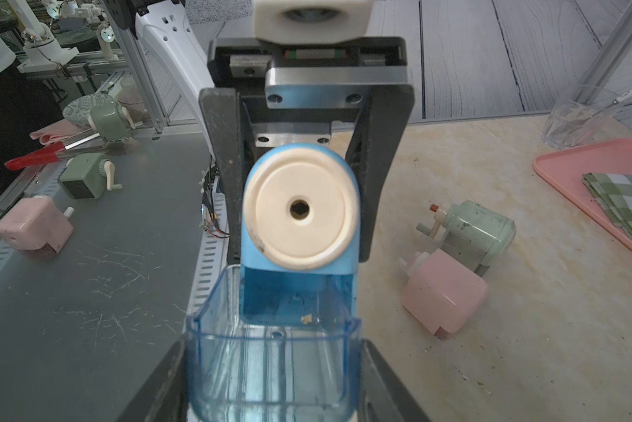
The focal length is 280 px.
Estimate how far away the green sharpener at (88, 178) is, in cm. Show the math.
Real span ≈ 8.7 cm
Edge pixels: (79, 155), (96, 198)
Apparent span = sqrt((96 - 79)^2 + (198 - 155)^2) = 46 px
Depth = focal length * real span / apparent span = 280 * 8.7 / 46 = 53.0 cm
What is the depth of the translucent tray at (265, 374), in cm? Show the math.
Real span ≈ 5.2 cm
Edge pixels: (187, 343), (360, 343)
Apparent span = 360 - 187 = 173 px
Depth = focal length * real span / apparent span = 280 * 5.2 / 173 = 8.4 cm
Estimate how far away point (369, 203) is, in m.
0.132
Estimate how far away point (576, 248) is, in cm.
39.3
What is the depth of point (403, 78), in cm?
11.6
